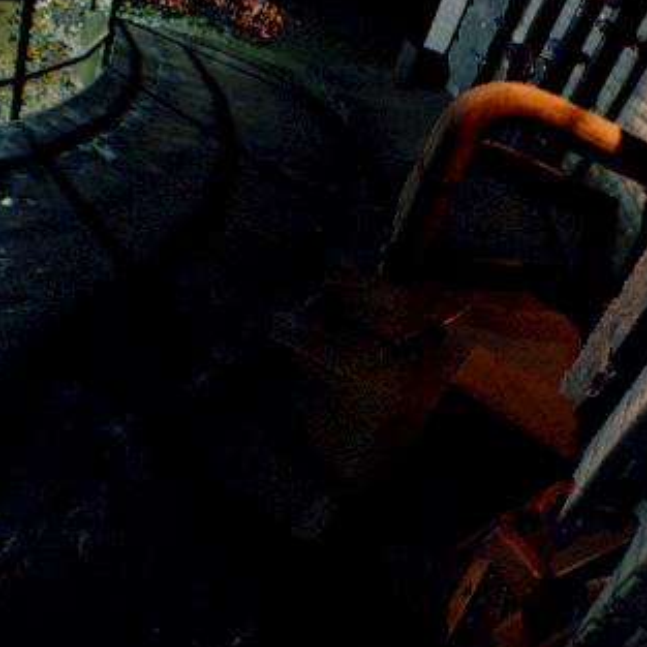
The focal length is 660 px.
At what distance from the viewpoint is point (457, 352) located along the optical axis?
3.27 metres

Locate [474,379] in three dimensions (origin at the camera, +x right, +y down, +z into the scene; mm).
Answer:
(528, 192, 2203)

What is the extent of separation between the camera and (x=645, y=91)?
4.13 metres

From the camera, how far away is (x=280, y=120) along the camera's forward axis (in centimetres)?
578

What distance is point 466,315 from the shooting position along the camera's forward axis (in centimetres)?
363

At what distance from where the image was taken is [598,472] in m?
1.68

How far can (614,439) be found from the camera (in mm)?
1676

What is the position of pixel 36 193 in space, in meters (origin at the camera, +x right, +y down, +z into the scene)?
(-1.37, -0.65, 3.64)

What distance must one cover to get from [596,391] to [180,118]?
12.7 ft

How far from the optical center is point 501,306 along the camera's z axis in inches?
146

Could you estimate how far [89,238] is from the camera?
3.47m

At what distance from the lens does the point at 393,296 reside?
12.2 feet

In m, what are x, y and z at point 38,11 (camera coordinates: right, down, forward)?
(-2.77, -3.18, 7.42)
